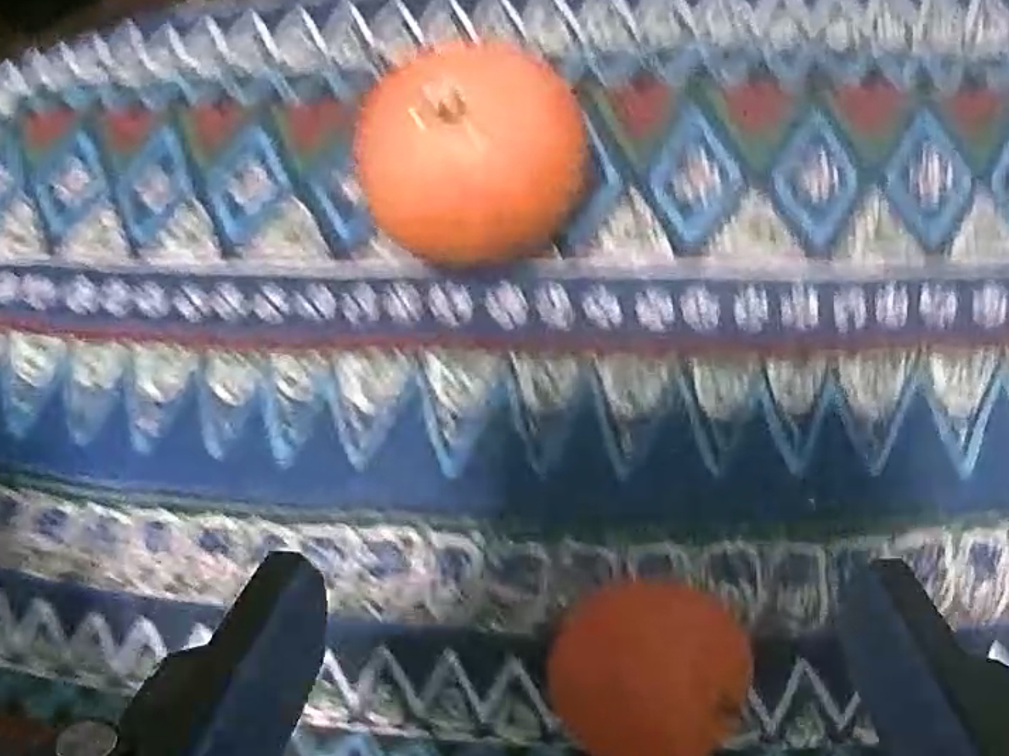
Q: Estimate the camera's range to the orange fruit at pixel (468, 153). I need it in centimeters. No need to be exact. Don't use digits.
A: twenty-one centimetres
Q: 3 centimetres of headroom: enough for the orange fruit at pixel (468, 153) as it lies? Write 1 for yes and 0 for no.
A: 0
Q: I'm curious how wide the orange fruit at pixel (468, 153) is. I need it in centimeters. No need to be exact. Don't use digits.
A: six centimetres
